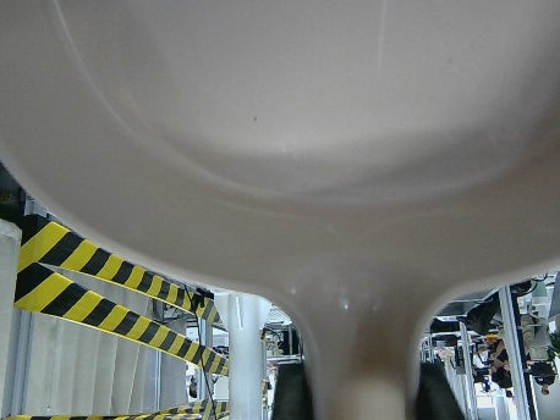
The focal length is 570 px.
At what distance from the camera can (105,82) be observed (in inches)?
8.01

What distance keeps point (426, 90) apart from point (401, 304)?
8.4 centimetres

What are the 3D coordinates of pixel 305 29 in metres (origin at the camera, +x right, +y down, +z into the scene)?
(0.009, -0.064, 0.201)

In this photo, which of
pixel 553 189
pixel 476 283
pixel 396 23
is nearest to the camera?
pixel 476 283

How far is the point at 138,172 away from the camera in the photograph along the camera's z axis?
194mm

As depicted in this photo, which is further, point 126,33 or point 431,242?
point 126,33

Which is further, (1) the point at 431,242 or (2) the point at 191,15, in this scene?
(2) the point at 191,15

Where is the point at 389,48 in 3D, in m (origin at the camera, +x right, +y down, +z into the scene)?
(0.039, -0.058, 0.199)

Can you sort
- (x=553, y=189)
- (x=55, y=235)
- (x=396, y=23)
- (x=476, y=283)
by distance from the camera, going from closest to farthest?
(x=476, y=283) < (x=553, y=189) < (x=396, y=23) < (x=55, y=235)

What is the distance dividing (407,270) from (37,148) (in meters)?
0.112

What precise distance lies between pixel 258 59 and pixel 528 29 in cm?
9.6

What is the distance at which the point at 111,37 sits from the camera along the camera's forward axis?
0.204 meters

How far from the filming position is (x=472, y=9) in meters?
0.194

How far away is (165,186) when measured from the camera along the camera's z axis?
0.195 metres

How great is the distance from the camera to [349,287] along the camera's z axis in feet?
0.525

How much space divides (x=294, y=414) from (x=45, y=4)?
0.156m

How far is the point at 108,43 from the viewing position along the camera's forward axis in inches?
8.02

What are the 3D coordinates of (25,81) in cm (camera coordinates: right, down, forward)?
(-7.7, -3.9, 17.7)

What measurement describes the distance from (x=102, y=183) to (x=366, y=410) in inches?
4.03

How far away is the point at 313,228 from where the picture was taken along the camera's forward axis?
19.0 cm

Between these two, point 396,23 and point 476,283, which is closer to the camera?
point 476,283

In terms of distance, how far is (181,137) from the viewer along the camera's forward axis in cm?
21.0

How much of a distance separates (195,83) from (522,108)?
118mm
